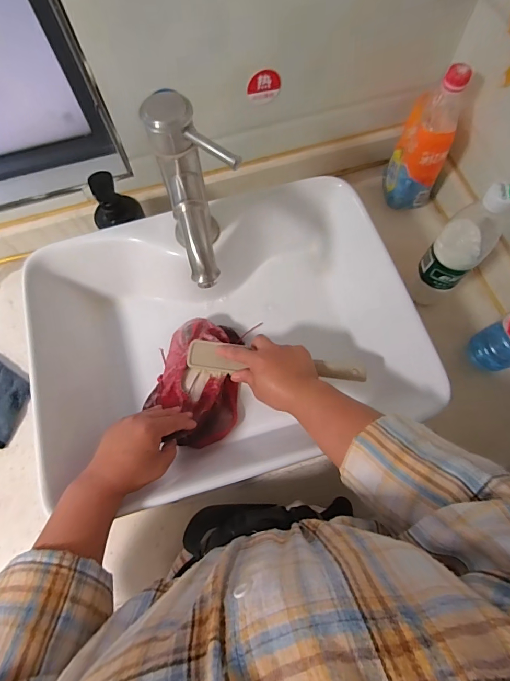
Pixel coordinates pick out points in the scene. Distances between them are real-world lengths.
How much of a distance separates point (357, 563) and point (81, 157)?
2.385ft

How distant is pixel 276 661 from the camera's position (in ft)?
0.59

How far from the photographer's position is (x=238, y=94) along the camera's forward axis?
57.4 centimetres

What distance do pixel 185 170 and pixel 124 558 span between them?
18.84 inches

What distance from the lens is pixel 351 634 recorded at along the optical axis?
17.5cm

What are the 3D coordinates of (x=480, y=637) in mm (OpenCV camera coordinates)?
(103, 135, 169)

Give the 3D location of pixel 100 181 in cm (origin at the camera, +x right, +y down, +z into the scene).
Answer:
(-19.9, -20.4, 47.9)

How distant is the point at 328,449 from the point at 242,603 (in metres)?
0.19

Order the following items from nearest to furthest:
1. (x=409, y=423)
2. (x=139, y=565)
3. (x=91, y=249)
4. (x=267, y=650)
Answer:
(x=267, y=650), (x=409, y=423), (x=139, y=565), (x=91, y=249)

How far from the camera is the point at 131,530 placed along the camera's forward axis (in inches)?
19.63

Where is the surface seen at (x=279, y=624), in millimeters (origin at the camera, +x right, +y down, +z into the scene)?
(12, 145, 191)

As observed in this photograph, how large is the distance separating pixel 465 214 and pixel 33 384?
581 millimetres

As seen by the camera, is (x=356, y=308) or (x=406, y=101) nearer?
(x=356, y=308)

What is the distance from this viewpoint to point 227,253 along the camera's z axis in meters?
0.53

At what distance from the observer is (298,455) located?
0.54 metres

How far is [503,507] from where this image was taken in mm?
262

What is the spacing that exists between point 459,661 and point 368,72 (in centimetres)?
70.3

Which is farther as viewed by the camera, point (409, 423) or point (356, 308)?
point (356, 308)

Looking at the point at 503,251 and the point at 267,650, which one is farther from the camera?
the point at 503,251

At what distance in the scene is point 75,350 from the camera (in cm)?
53.1

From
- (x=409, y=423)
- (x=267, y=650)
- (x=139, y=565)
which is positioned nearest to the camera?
(x=267, y=650)

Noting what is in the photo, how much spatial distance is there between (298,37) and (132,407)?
1.925 ft

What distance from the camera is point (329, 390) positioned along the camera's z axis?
41.1 cm
